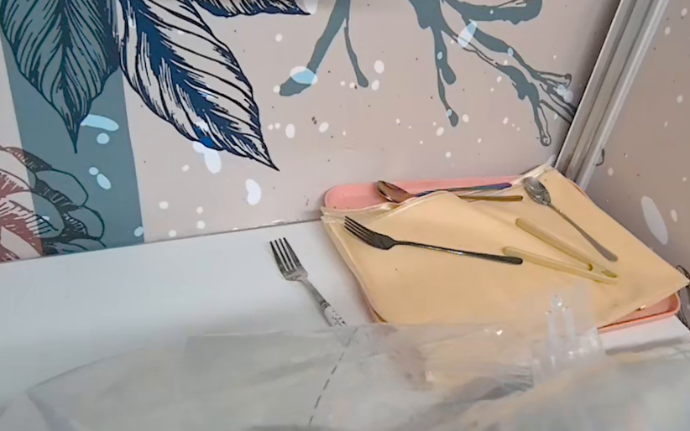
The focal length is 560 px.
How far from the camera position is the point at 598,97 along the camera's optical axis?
744mm

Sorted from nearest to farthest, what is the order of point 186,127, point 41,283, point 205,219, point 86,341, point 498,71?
point 86,341 → point 41,283 → point 186,127 → point 205,219 → point 498,71

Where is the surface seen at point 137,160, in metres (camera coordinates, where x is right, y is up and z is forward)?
(-0.194, 0.048, 0.589)

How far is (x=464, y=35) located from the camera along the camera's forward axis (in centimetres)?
65.7

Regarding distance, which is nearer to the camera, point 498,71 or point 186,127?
point 186,127

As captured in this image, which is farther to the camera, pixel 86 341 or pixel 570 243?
pixel 570 243

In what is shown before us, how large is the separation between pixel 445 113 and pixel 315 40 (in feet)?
0.645

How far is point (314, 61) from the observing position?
1.993 ft

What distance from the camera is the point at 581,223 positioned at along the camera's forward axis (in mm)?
712

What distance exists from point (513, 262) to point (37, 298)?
1.538 ft

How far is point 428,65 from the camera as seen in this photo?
66.0 cm

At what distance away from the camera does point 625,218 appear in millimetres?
742

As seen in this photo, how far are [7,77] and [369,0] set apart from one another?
0.323m

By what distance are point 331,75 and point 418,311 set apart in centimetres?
25.4

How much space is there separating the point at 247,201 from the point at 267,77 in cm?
13.5

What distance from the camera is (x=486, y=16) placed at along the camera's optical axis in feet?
2.139

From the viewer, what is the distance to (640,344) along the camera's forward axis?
566 millimetres

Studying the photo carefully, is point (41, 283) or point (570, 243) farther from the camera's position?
point (570, 243)

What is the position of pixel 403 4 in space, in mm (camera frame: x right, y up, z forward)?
(66, 209, 607)

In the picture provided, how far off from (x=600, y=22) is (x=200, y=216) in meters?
0.553

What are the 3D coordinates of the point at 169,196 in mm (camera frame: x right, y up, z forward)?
(-174, 17, 619)

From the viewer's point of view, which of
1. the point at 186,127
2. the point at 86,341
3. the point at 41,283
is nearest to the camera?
the point at 86,341

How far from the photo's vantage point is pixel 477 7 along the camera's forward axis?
642 mm
